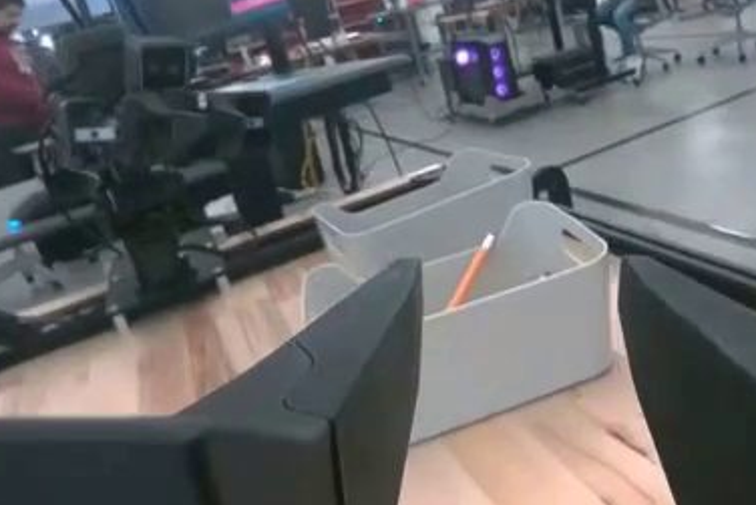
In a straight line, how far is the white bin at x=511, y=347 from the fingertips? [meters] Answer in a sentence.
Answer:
The white bin at x=511, y=347 sits 0.297 m from the gripper's fingertips.
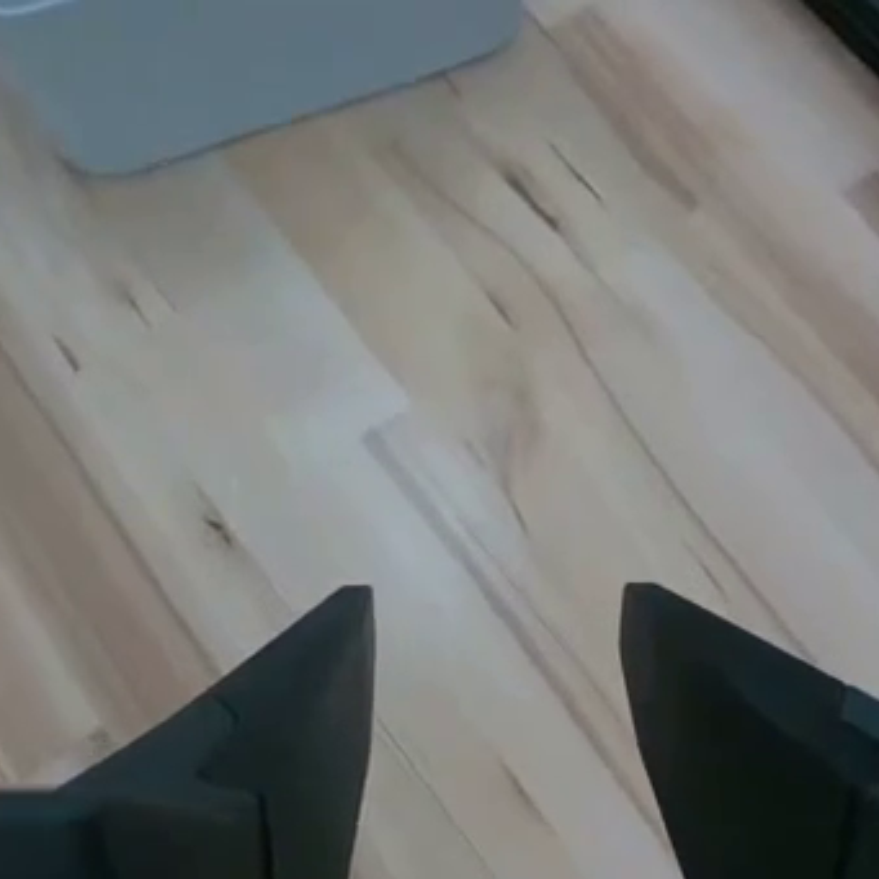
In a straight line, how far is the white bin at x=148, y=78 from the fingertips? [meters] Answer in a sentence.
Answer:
The white bin at x=148, y=78 sits 0.213 m from the gripper's fingertips.
